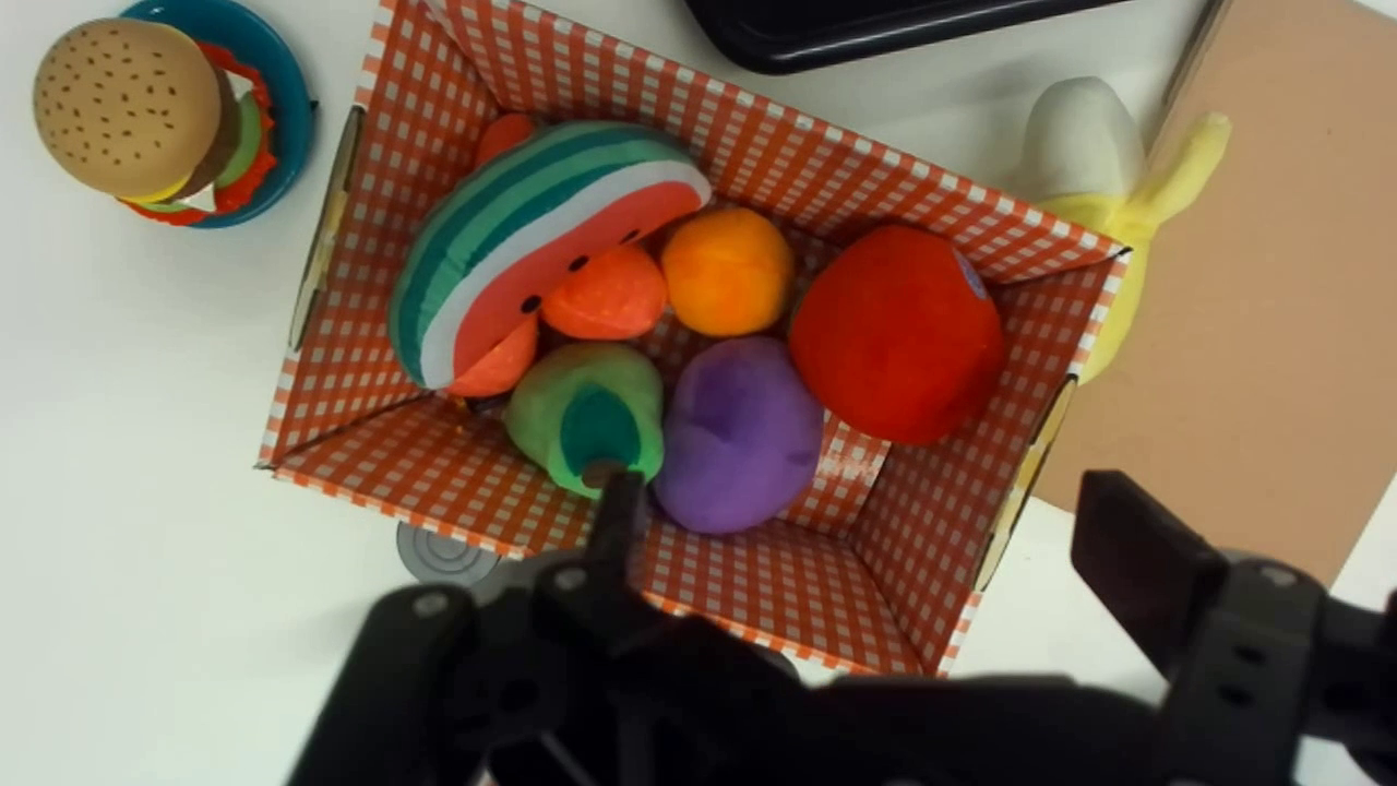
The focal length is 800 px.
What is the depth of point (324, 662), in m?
0.394
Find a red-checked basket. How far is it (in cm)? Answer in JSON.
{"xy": [938, 547], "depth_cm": 31.7}
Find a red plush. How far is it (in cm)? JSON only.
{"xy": [898, 334], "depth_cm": 28.1}
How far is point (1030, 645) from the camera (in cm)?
40.0
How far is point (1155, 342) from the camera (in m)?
0.367
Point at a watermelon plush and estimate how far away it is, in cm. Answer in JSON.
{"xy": [546, 240], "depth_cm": 26.4}
